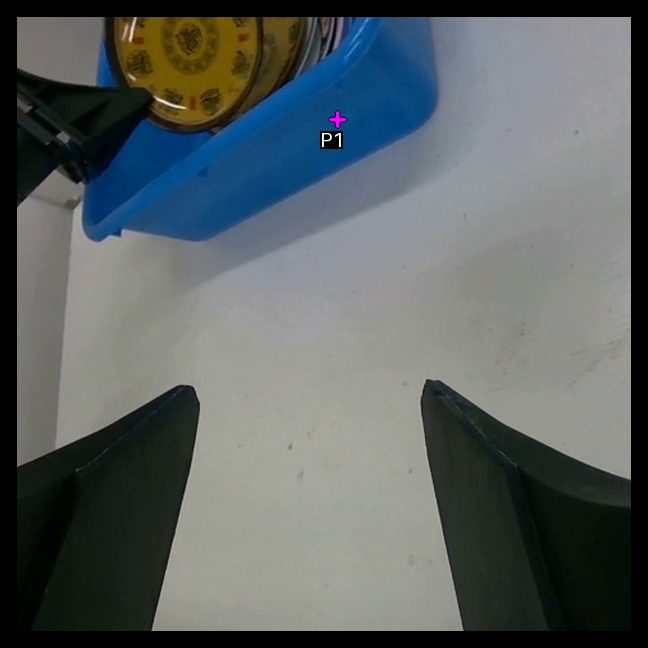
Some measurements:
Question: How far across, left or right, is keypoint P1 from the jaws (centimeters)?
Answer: 1.5 centimetres to the right

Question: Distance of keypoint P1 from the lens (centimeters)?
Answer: ~38.7 centimetres

